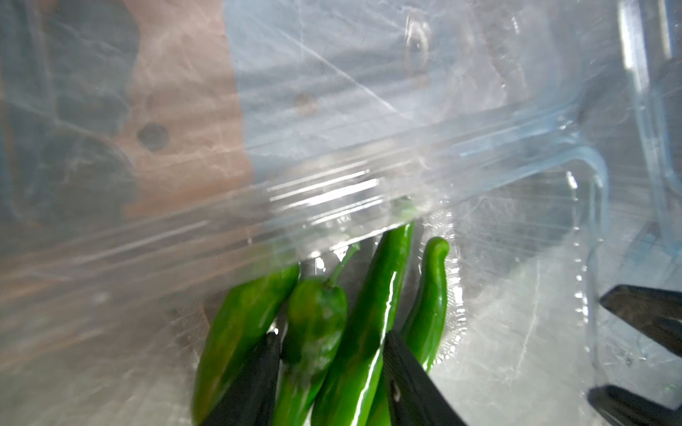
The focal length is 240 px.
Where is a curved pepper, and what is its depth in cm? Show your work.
Position in the image: (318, 302)
Edges: (287, 330), (340, 339)
Apparent span = √((340 − 287)² + (339 − 330)²) = 54 px
Actual span ≈ 2.2 cm
Distance from the camera = focal length × actual span / apparent span = 240 × 2.2 / 54 = 9.8 cm
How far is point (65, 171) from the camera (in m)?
0.084
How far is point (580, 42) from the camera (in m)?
0.146
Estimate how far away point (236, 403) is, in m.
0.062
